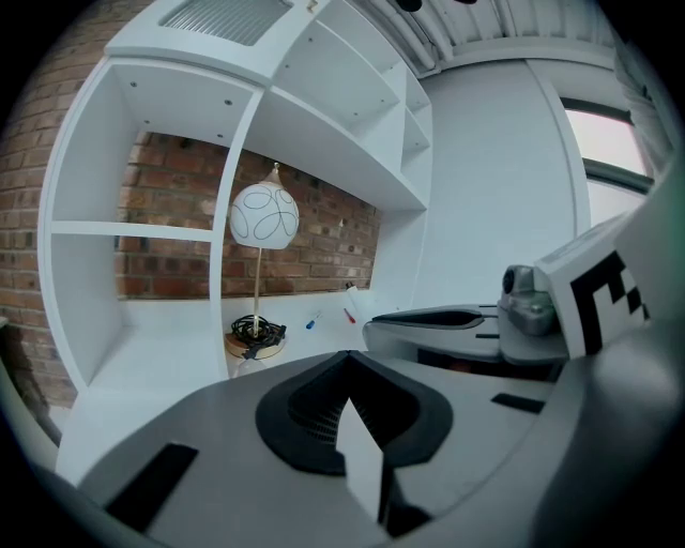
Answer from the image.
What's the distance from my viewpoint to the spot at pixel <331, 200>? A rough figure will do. 26 inches
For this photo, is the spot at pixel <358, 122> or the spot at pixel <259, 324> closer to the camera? The spot at pixel <259, 324>
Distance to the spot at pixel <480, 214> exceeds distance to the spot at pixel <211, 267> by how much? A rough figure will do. 13 inches
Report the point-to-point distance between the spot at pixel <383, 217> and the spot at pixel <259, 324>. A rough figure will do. 29 inches
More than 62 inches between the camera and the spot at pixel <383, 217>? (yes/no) No
